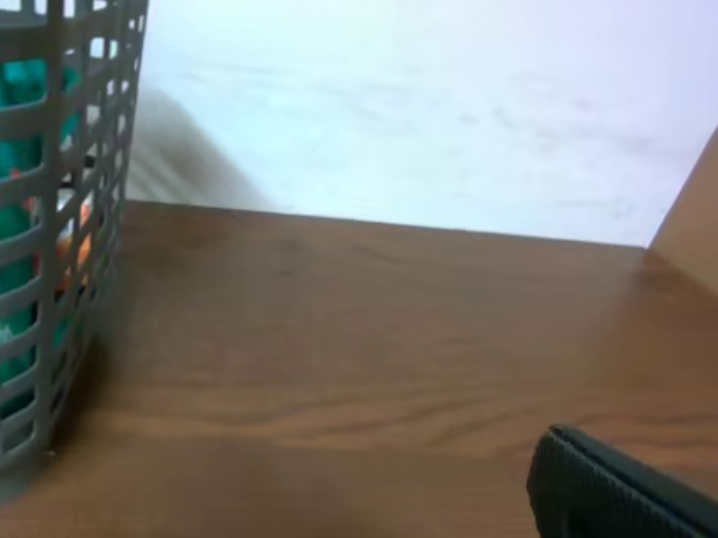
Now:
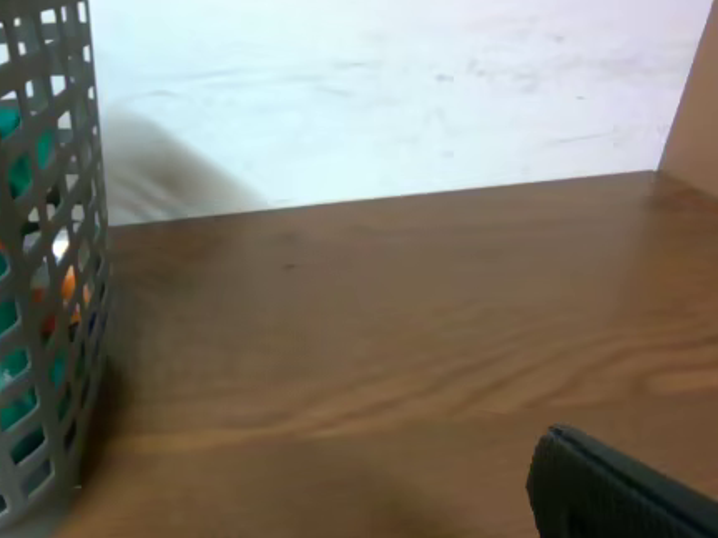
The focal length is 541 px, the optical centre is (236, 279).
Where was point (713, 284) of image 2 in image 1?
[685, 368]
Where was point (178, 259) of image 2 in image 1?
[178, 245]
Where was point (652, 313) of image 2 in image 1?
[625, 384]
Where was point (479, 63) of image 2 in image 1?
[504, 113]
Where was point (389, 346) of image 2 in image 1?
[374, 369]
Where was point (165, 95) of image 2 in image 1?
[195, 79]
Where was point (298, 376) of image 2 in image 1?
[282, 382]
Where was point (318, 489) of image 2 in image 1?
[288, 496]
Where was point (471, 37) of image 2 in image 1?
[502, 86]
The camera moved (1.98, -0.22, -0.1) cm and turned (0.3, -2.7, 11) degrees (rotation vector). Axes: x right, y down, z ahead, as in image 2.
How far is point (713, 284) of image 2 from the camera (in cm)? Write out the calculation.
In image 1: (685, 368)
Lens distortion: too large to triangulate
Estimated depth: about 42.9 cm
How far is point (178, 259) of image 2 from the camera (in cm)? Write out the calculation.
In image 1: (178, 245)
Lens distortion: small
With the camera's turn undone = (178, 245) rotated by (-0.3, 2.7, -11) degrees = (198, 257)
Parallax in x = 198 - 178 = 20 px
Pixels from centre = 198 - 236 = -38 px
Depth = (focal length * move right - pixels from centre * move ahead) / parallax = (541 * 1.98 - (-38) * (-0.1)) / 20 = (1071.18 - 3.8) / 20 = 1067.38 / 20 = 53.4 cm
